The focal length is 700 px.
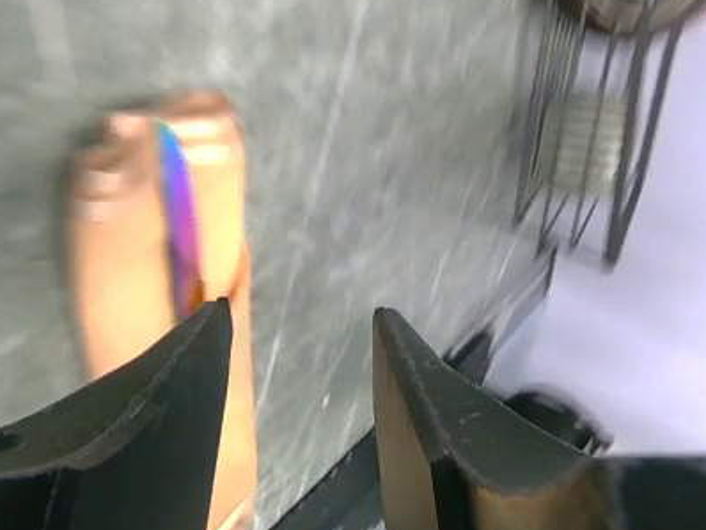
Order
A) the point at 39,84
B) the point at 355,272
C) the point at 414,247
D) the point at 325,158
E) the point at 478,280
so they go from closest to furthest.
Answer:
the point at 39,84 → the point at 325,158 → the point at 355,272 → the point at 414,247 → the point at 478,280

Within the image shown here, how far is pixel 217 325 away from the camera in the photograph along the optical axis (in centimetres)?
13.0

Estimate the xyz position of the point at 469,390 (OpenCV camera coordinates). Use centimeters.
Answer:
(1.6, 1.7, 9.5)

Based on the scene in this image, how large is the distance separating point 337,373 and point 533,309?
455 millimetres

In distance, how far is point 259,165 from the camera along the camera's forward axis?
1.164 feet

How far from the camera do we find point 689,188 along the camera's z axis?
2.538 feet

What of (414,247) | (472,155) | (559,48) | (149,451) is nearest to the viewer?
(149,451)

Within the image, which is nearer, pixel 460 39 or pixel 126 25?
pixel 126 25

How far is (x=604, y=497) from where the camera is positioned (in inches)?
1.31

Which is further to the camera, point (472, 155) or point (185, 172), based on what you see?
point (472, 155)

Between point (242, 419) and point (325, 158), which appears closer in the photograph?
point (242, 419)

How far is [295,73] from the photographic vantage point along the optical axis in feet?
1.16

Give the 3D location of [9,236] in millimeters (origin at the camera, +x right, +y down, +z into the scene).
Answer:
(-125, -10, 247)

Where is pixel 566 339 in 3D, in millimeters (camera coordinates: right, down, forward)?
(283, 98, 937)

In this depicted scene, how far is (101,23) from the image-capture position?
25.0 cm

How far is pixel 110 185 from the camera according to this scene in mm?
251

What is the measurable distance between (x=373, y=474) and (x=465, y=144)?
29.1cm

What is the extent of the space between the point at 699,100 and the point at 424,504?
2.553 ft

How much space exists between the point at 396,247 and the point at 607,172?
0.20m

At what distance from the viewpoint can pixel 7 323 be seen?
259 millimetres

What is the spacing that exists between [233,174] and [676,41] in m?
0.60

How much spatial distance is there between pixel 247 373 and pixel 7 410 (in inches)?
5.14

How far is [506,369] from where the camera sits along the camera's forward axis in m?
0.86
